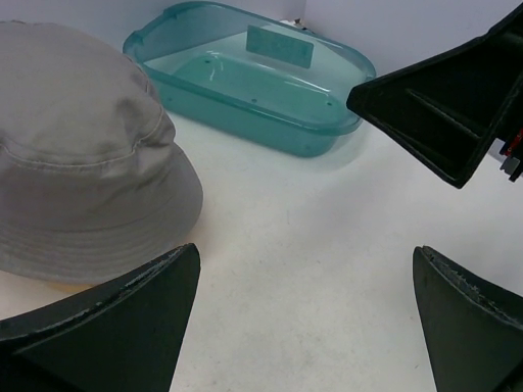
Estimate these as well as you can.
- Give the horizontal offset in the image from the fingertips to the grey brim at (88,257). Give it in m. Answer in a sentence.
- To be in line with the grey brim at (88,257), the fingertips should slide 0.198 meters to the left.
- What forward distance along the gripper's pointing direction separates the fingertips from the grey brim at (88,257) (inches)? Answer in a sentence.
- Moving straight along its axis, the tool tip reaches the level of the grey brim at (88,257) after 3.9 inches.
